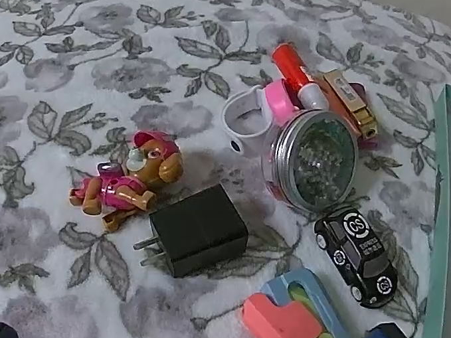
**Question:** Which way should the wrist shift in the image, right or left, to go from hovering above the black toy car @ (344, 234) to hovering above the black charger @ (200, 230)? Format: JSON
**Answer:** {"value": "left"}

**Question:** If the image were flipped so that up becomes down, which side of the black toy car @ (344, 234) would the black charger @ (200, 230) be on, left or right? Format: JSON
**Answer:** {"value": "left"}

